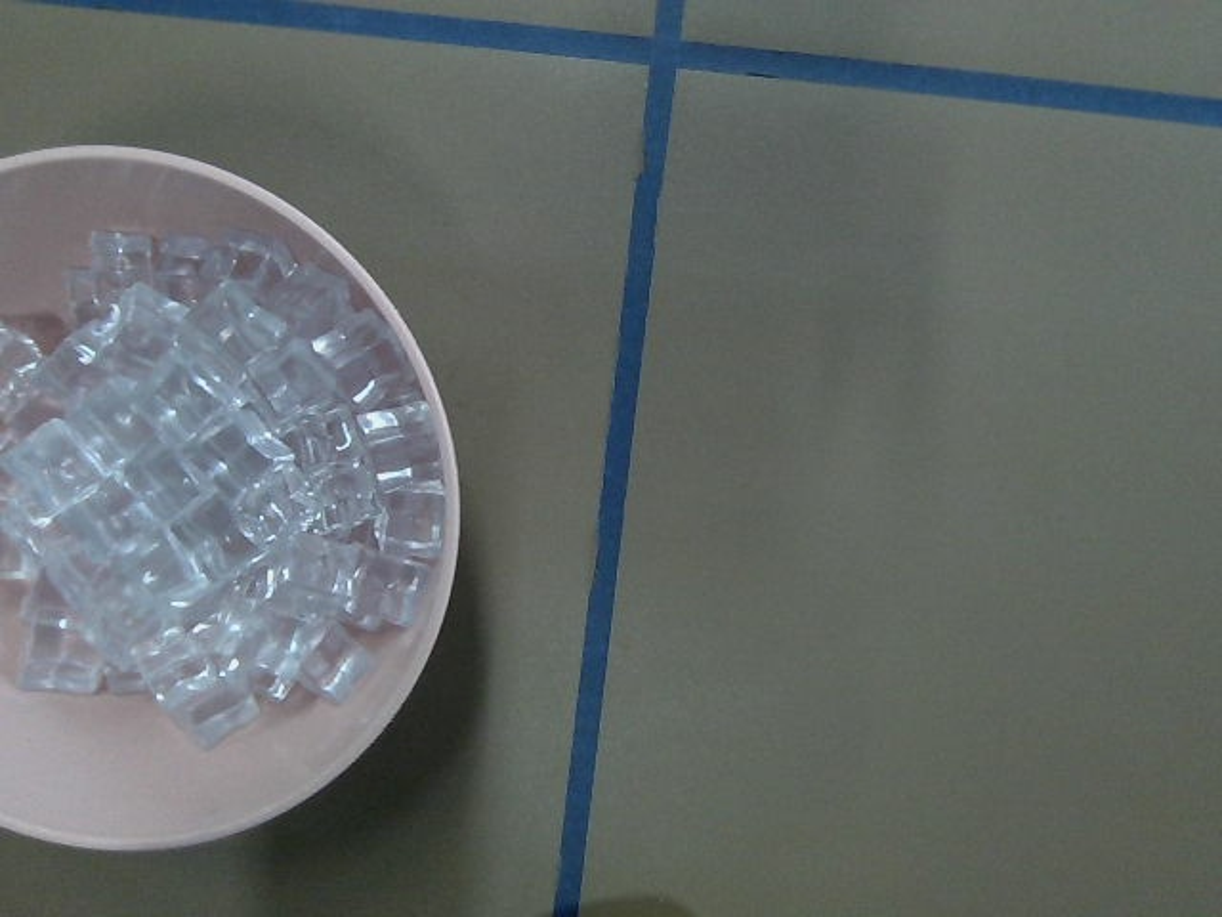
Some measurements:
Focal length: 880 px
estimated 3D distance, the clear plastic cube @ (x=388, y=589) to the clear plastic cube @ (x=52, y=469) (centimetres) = 11.3
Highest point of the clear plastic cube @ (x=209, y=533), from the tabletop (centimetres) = 5.9
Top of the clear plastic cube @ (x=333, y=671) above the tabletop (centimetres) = 5.1
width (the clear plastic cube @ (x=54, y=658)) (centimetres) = 2.7
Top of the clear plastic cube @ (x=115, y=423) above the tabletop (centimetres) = 6.3
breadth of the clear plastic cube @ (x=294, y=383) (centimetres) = 2.3
